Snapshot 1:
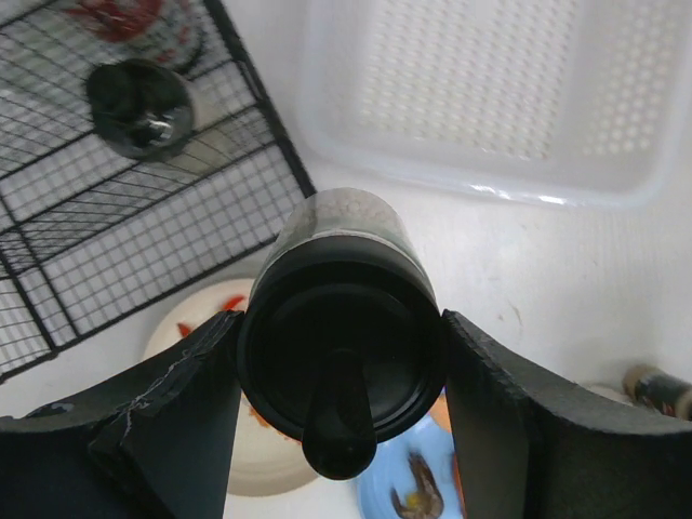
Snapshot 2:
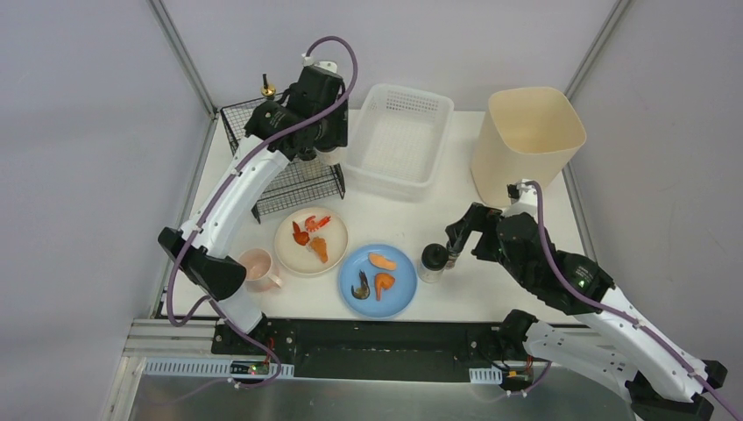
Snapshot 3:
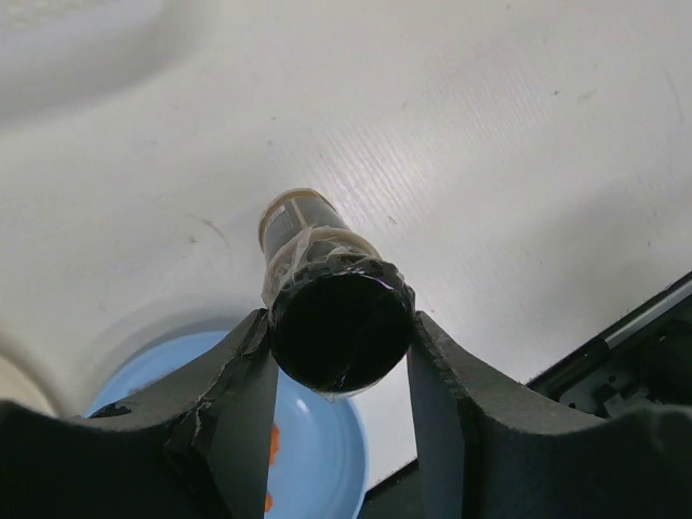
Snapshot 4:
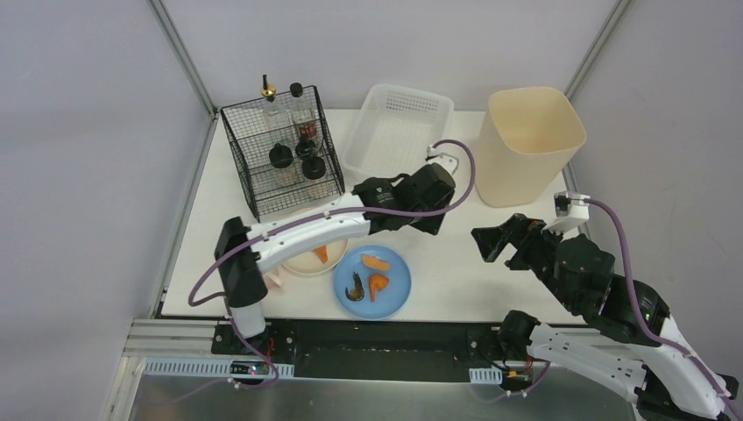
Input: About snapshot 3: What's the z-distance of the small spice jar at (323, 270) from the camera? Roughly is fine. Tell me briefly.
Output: The small spice jar at (323, 270) sits about 12 centimetres away.
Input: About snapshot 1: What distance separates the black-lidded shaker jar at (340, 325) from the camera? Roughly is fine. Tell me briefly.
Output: The black-lidded shaker jar at (340, 325) sits about 13 centimetres away.
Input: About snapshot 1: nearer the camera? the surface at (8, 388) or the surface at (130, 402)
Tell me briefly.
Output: That's the surface at (130, 402).
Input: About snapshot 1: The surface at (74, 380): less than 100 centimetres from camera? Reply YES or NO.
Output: YES
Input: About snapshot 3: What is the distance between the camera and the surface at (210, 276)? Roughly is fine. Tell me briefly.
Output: Roughly 33 centimetres from the viewpoint.
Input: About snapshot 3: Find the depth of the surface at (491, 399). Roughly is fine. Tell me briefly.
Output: Its depth is about 8 centimetres.
